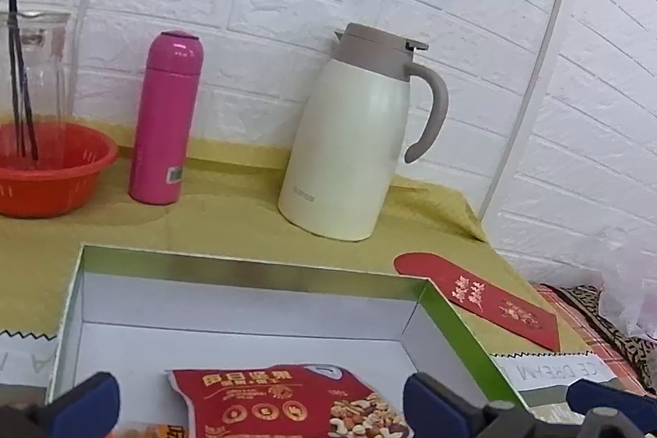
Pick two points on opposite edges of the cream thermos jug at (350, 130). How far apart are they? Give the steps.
Physical span ≈ 15.0 cm
Edges: (303, 111), (418, 158)
Span in the image = sqrt((418 - 303)^2 + (158 - 111)^2) = 124 px
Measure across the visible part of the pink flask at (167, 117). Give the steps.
Physical span ≈ 6.2 cm
Edges: (138, 112), (191, 122)
Span in the image = sqrt((191 - 138)^2 + (122 - 112)^2) = 54 px
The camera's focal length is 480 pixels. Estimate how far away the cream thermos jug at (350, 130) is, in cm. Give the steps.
Distance from the camera = focal length * physical span / span in the image = 480 * 15.0 / 124 = 58.1 cm
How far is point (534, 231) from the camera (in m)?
0.836
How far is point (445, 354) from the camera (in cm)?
36.2
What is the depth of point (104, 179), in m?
0.575
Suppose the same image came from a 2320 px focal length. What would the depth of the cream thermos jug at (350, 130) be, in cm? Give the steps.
Distance from the camera = focal length * physical span / span in the image = 2320 * 15.0 / 124 = 280.6 cm
